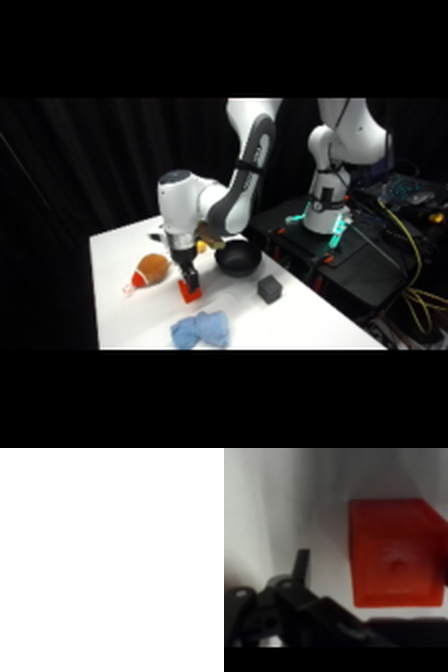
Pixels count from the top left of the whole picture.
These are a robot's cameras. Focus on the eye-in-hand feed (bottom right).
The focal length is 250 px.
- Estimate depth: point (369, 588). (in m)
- It's roughly 0.160 metres from the lens.
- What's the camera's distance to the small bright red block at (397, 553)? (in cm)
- The small bright red block at (397, 553) sits about 14.6 centimetres away.
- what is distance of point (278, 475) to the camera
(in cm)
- I'd estimate 17.5 centimetres.
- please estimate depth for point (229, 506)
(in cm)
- 18.8 centimetres, roughly.
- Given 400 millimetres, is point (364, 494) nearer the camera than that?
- Yes.
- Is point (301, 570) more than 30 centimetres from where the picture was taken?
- No.
